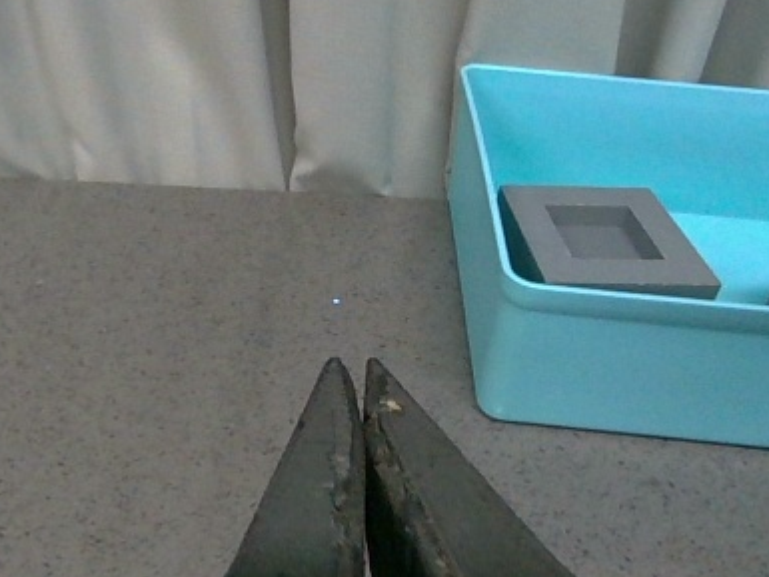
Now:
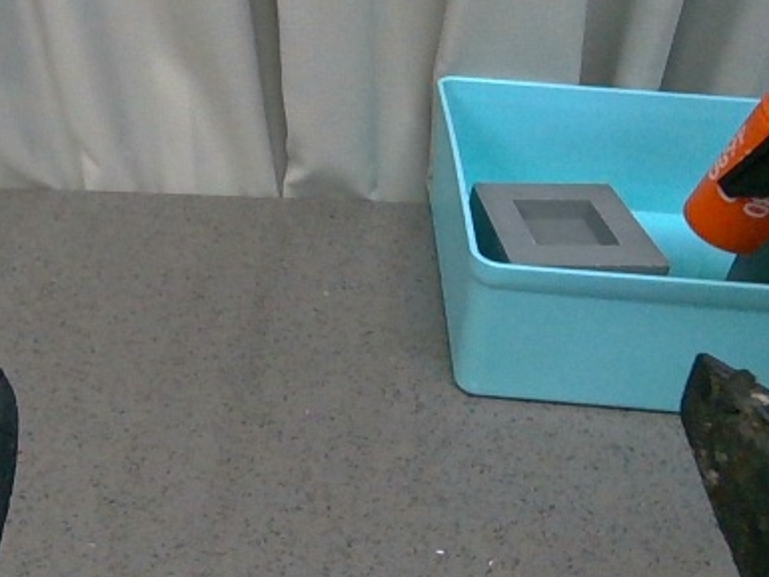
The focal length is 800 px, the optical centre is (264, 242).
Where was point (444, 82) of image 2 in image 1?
[468, 71]
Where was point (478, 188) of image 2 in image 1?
[506, 192]
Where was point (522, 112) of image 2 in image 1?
[550, 105]
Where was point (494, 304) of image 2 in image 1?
[526, 326]
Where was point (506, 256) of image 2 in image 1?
[540, 274]
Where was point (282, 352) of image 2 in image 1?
[288, 368]
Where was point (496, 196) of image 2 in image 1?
[526, 201]
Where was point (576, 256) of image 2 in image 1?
[616, 272]
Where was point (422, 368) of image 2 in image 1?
[441, 388]
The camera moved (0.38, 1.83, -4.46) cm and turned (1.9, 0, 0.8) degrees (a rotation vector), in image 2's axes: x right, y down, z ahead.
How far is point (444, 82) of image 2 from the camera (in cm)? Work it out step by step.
In image 1: (468, 71)
Lens distortion: small
Without the rotation = (468, 71) rotated by (-1.9, 0, -0.8) degrees = (464, 96)
Shift in x = 464 - 444 = 20 px
Pixels from centre = 464 - 264 = 200 px
Depth = (focal length × move right - pixels from centre × move ahead) / shift = (800 × 0.38 - 200 × (-4.46)) / 20 = (304 - (-892)) / 20 = 1196 / 20 = 59.8 cm
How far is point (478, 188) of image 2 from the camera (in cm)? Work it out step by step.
In image 1: (506, 192)
Lens distortion: small
Without the rotation = (506, 192) rotated by (-1.9, 0, -0.8) degrees = (505, 215)
Shift in x = 505 - 478 = 27 px
Pixels from centre = 505 - 264 = 241 px
Depth = (focal length × move right - pixels from centre × move ahead) / shift = (800 × 0.38 - 241 × (-4.46)) / 27 = (304 - (-1074.86)) / 27 = 1378.86 / 27 = 51.1 cm
